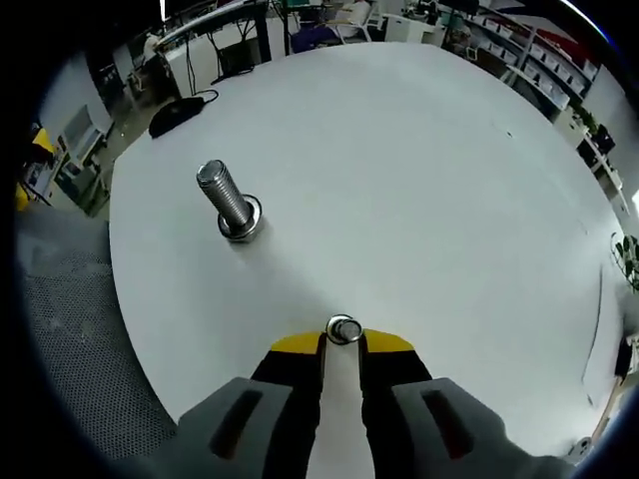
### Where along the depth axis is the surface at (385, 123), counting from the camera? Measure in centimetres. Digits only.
21.8

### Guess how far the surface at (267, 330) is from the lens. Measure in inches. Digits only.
5.0

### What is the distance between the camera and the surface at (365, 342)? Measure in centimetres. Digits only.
8.8

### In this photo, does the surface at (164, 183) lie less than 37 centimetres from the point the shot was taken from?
yes

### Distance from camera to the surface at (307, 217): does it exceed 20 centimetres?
no

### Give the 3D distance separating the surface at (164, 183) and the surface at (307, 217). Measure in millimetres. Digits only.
186

